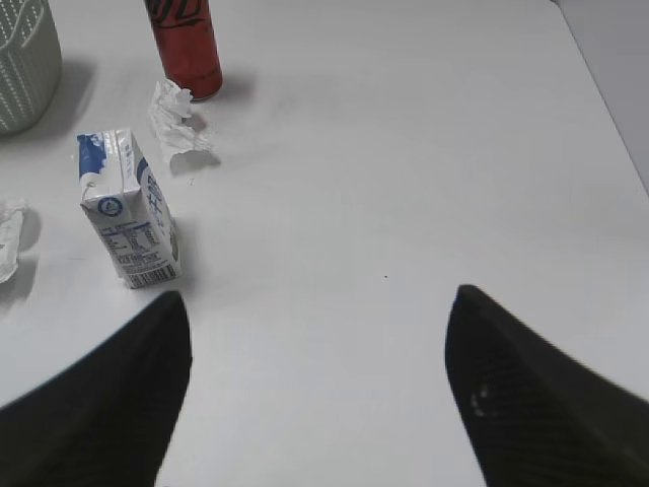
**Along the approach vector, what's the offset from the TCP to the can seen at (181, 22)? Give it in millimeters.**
approx. 383 millimeters

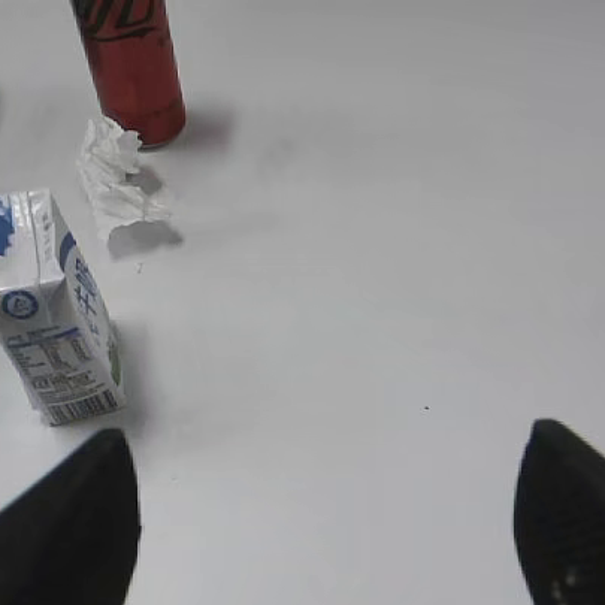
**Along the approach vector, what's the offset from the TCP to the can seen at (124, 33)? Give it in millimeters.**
approx. 383 millimeters

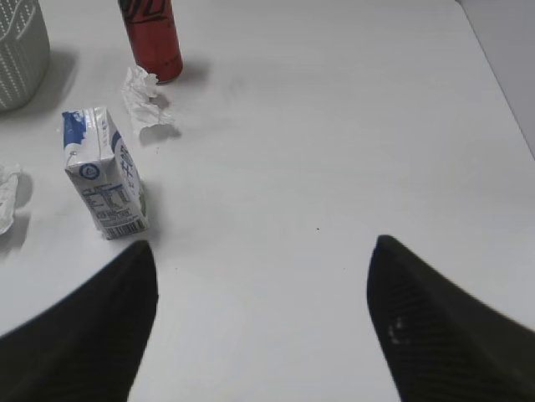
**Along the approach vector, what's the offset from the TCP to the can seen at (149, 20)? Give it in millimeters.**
approx. 383 millimeters

